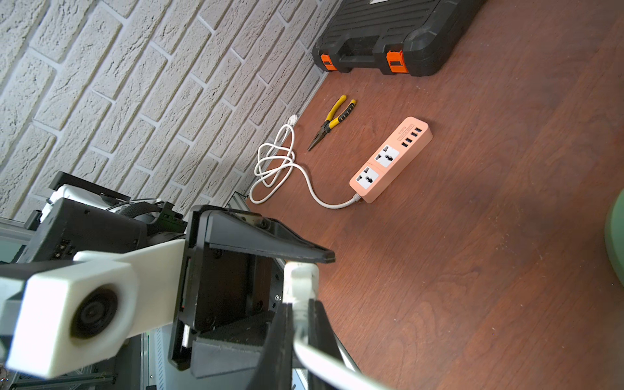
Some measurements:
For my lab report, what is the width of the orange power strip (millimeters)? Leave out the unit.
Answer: 56
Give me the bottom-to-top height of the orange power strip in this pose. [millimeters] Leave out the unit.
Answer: 33
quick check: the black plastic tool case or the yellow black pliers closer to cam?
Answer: black plastic tool case
